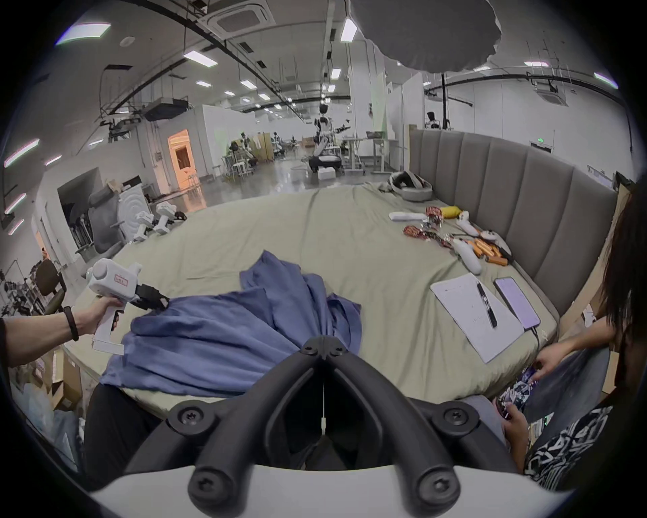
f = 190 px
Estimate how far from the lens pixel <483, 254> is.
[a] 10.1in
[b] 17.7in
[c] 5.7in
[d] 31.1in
[b] 17.7in
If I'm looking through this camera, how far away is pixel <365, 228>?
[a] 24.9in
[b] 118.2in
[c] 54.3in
[a] 24.9in
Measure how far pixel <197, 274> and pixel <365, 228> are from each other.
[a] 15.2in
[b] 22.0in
[b] 22.0in
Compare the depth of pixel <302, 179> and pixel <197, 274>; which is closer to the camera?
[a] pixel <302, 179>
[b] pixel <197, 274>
[b] pixel <197, 274>
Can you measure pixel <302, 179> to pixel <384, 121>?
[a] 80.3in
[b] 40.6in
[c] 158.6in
[a] 80.3in
